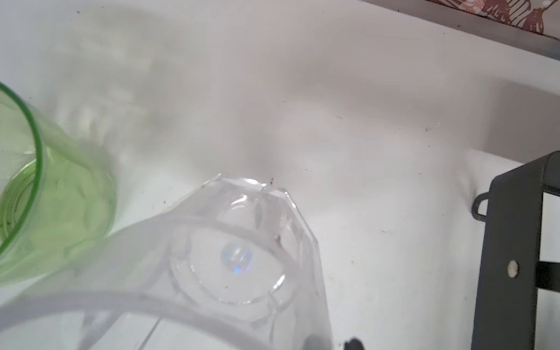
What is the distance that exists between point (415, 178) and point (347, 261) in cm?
7.0

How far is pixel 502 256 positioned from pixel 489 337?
0.128ft

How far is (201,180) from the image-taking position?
24.2cm

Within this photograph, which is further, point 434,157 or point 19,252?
point 434,157

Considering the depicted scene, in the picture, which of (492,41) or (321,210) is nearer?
(321,210)

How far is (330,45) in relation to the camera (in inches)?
10.18

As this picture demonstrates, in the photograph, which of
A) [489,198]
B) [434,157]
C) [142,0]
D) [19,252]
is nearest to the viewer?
[19,252]

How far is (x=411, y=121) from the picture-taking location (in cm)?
24.6

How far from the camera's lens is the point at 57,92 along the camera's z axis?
0.26 m

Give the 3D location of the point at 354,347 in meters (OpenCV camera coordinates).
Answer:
(0.019, 0.038, 0.089)

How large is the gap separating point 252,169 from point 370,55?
0.12m

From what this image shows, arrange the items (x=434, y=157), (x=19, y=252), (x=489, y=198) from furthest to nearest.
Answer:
(x=434, y=157) → (x=489, y=198) → (x=19, y=252)

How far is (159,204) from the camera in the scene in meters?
0.24

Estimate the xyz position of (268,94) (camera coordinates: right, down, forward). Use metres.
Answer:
(-0.006, -0.053, 0.253)

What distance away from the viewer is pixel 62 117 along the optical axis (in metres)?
0.25

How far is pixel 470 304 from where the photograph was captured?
0.22 m

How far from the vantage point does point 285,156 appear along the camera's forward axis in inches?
9.60

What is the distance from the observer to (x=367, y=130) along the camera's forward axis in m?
0.25

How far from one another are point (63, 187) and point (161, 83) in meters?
0.11

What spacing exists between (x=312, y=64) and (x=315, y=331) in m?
0.16

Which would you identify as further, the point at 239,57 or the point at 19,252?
the point at 239,57

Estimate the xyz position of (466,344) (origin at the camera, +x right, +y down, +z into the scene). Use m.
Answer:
(0.116, 0.097, 0.218)

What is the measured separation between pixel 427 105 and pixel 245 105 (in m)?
0.13
